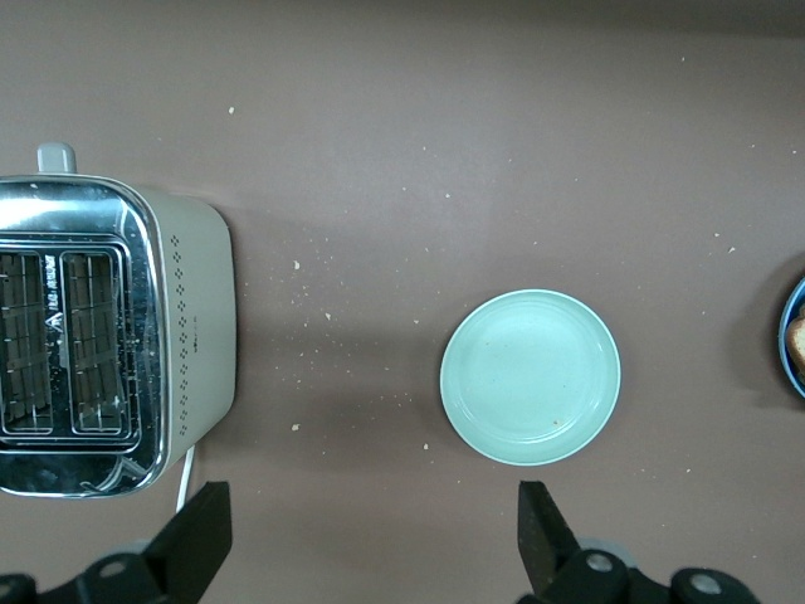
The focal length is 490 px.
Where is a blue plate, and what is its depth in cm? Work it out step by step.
Position in the image: (530, 364)
Opposite edges: (440, 377), (619, 377)
Size in the image = 619 - 440 = 179 px
Actual size ≈ 19.9 cm
Distance = focal length × actual size / size in the image = 490 × 19.9 / 179 = 54.5 cm
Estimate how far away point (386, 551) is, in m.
0.58
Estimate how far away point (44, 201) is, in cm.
34.6
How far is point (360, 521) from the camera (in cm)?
57.6
